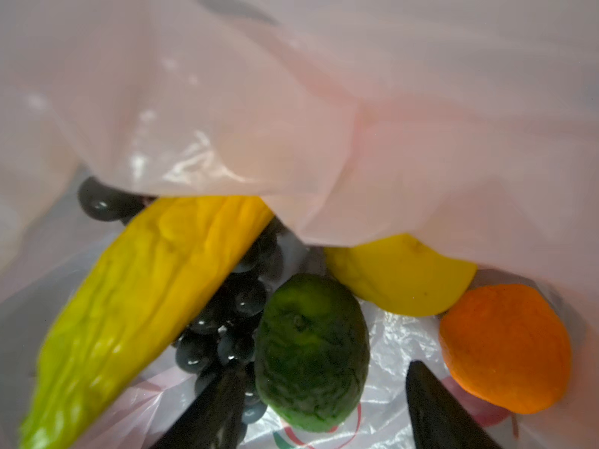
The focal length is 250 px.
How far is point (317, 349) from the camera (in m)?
0.096
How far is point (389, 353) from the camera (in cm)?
15.5
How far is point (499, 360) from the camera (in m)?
0.113
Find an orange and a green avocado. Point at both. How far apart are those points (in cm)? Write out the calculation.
Orange: pixel (505, 344), depth ≈ 11.4 cm
Green avocado: pixel (313, 353), depth ≈ 9.5 cm
Difference across the image ≈ 8.6 cm
Depth difference = 11.4 - 9.5 = 1.9 cm
Straight-line distance = √(difference across the image² + depth difference²) = √(8.6² + 1.9²) = 8.8 cm
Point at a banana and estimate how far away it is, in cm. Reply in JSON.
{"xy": [148, 298], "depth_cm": 5.6}
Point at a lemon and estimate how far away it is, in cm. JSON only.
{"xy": [404, 274], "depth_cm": 9.4}
